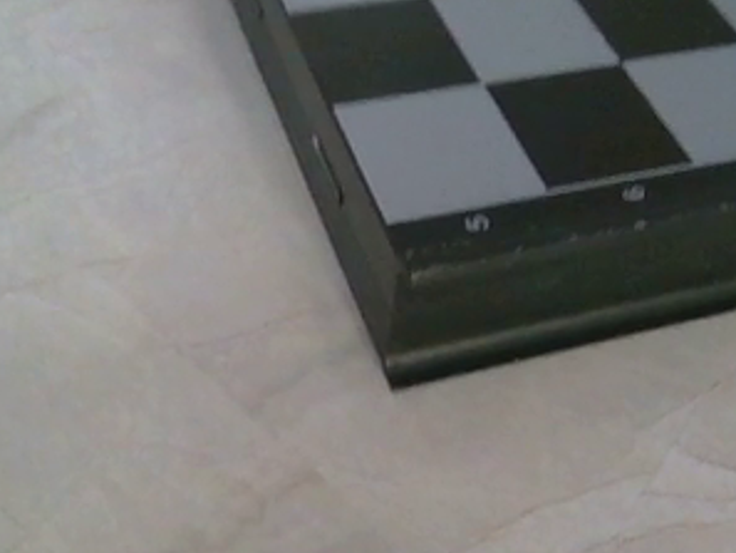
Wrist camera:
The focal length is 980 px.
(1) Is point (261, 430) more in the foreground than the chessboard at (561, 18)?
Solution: Yes
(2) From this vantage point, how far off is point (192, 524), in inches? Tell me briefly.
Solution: In camera coordinates, point (192, 524) has a depth of 8.3 in.
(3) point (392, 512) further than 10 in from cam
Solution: No
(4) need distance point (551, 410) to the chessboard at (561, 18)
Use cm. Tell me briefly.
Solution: distance from point (551, 410) to the chessboard at (561, 18) is roughly 11.0 cm
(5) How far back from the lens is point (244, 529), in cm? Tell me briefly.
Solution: Looking through the camera, point (244, 529) is about 21.0 cm away.
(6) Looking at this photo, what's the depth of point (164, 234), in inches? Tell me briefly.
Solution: Point (164, 234) lies at roughly 10.5 in from the camera.
